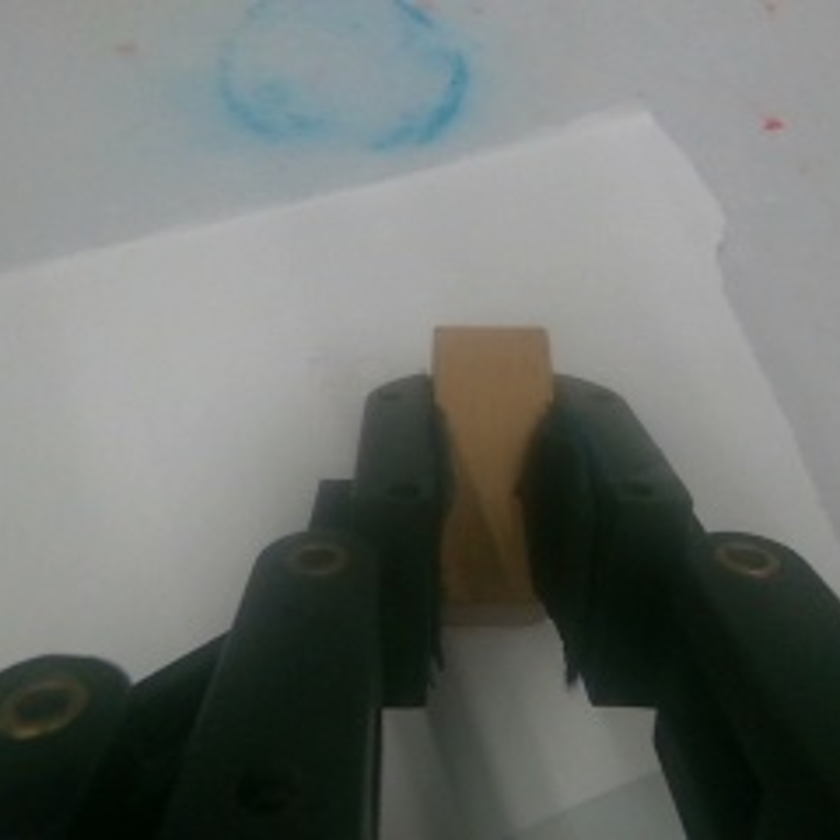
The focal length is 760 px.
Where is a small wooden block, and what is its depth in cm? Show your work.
Position in the image: (491, 358)
Opposite edges: (493, 330), (493, 624)
Span in pixels = 624 - 330 = 294 px
Actual span ≈ 3.7 cm
Distance from the camera = focal length * actual span / span in pixels = 760 * 3.7 / 294 = 9.6 cm
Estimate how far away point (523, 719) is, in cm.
10.5
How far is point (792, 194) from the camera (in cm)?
14.3
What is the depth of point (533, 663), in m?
0.101
